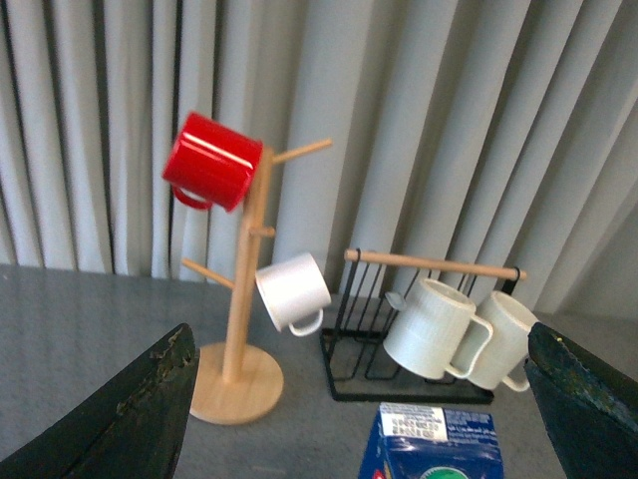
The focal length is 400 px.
left or right from the gripper to the wooden mug tree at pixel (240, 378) ... Left.
the wooden mug tree depth (from camera) ... 0.481 meters.
Camera frame vertical offset sign from the gripper's centerline for the wooden mug tree ... Down.
